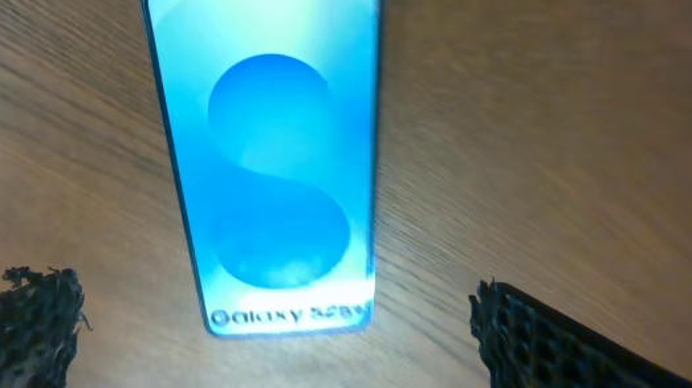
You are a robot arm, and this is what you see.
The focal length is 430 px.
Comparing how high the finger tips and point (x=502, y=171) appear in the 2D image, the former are lower.
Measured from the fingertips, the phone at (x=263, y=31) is 8.6 cm away.
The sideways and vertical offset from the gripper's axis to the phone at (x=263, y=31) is 0.7 cm to the left and 4.5 cm up.
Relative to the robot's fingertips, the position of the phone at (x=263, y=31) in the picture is higher.
